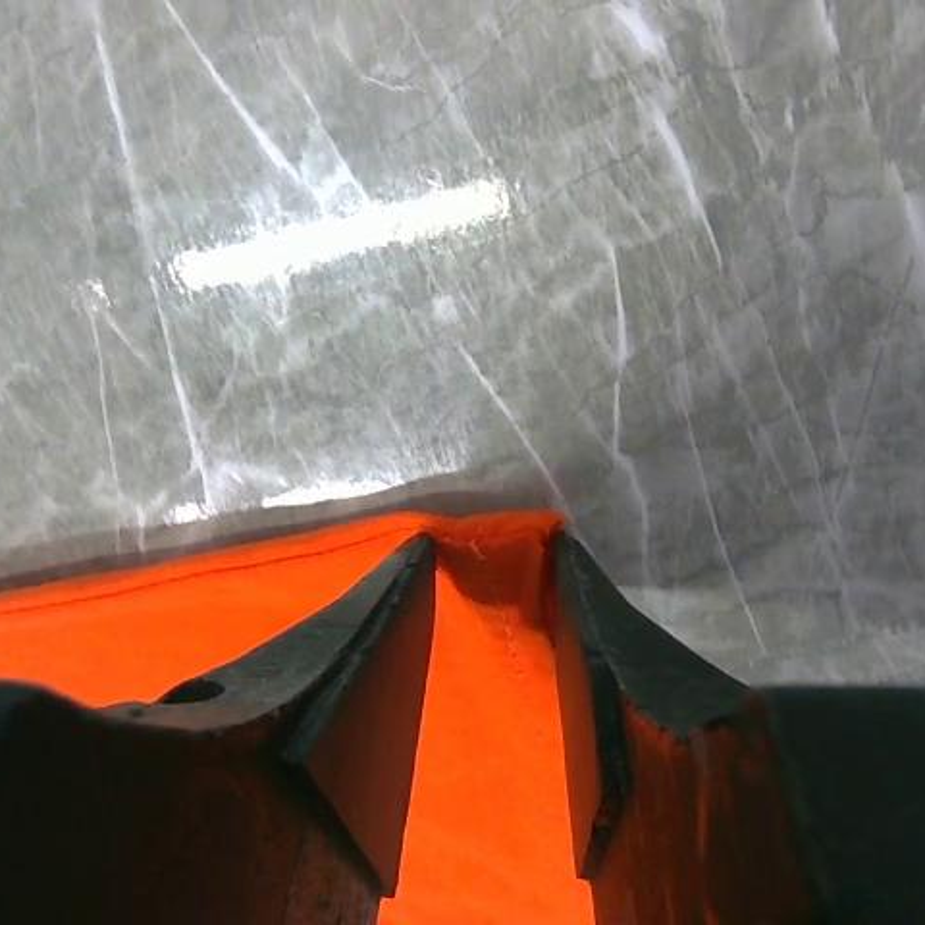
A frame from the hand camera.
Say whether the arm needs to shift left or right to align with the orange cloth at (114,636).
left
Work out how far the orange cloth is from the camera's viewpoint. In centimetres, please. No need to be exact. Just the number.
20
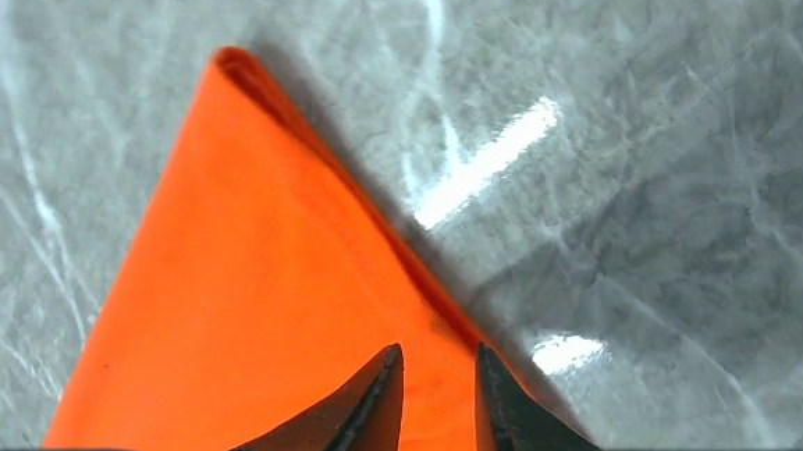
Say whether the arm needs to shift left or right to align with the orange cloth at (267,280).
left
Work out how far the orange cloth is from the camera's viewpoint. In centimetres, please. No need to be exact. Just the number.
19
